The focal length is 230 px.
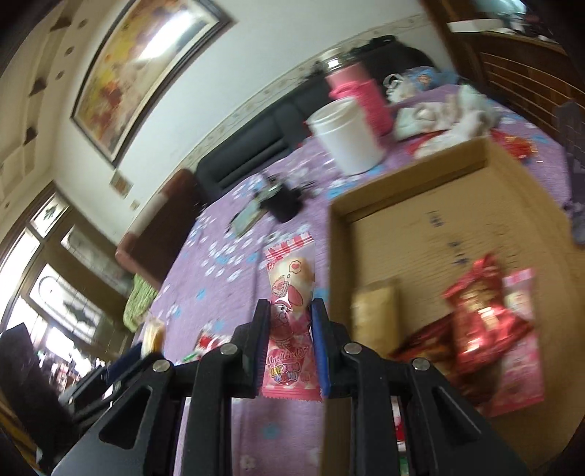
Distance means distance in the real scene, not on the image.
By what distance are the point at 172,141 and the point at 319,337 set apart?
83.49 inches

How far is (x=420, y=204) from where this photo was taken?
0.208 m

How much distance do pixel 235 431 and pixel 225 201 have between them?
620 mm

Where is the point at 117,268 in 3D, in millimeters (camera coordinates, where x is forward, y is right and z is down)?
(2686, -2651, 346)

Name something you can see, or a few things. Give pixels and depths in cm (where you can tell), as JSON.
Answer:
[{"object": "red foil packet", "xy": [479, 311]}, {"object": "tan packet", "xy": [375, 311], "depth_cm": 16.5}, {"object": "pink snack packet", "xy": [291, 315], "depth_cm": 11.0}, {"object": "cardboard box", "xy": [421, 238], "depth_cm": 18.7}]

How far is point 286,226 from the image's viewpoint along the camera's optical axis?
0.364m

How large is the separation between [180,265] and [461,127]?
0.680 m

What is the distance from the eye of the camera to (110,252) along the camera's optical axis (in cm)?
263.6

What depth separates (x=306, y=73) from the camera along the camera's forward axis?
46.71 inches

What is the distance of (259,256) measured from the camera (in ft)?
1.145

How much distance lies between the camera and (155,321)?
6.60 inches

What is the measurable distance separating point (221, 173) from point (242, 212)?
1221mm

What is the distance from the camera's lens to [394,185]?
21.7 centimetres

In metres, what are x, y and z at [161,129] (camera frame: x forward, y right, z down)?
(1.549, -1.136, -1.034)

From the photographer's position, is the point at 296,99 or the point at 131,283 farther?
the point at 131,283

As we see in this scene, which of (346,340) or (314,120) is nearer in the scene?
(346,340)

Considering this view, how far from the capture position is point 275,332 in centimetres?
10.8

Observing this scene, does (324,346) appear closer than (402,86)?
Yes
